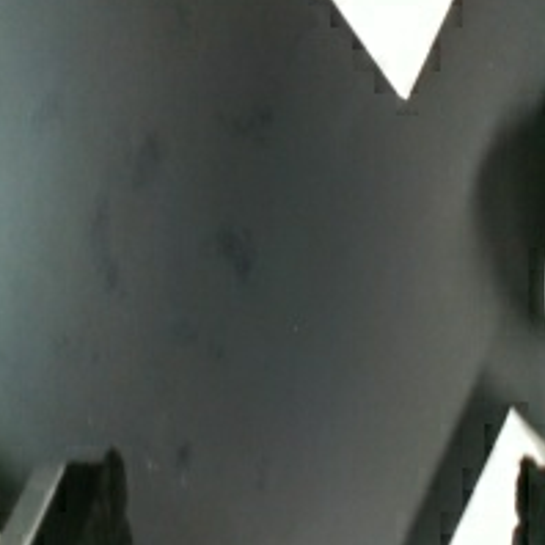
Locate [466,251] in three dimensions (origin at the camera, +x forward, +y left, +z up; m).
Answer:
(0.183, -0.083, 0.005)

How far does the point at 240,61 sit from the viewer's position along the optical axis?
0.567ft

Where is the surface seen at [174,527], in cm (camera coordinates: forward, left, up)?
(20.9, 4.6, -6.8)

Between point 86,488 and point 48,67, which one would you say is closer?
point 86,488

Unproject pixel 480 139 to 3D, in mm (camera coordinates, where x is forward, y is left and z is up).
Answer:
(175, -85, 31)

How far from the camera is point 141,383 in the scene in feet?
0.648

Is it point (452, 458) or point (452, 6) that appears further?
point (452, 458)

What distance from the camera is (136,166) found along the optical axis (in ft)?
0.595

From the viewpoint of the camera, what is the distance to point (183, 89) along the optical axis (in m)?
0.176

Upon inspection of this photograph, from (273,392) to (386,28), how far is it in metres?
0.099

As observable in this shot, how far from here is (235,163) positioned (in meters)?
0.180

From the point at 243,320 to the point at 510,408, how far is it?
0.123 metres

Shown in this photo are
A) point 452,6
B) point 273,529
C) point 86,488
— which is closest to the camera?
point 86,488

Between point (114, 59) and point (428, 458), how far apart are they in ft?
0.547

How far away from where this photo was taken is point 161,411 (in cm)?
20.0

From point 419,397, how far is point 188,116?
12.2cm

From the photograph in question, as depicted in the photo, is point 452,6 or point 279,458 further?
point 279,458

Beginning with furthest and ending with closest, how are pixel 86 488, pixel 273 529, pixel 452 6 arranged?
1. pixel 273 529
2. pixel 452 6
3. pixel 86 488

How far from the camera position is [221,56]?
0.567ft

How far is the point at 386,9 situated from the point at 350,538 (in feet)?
0.444

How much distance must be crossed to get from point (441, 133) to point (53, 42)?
156 mm

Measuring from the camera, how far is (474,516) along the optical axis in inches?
7.69

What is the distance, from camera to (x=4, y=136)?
18.1 centimetres
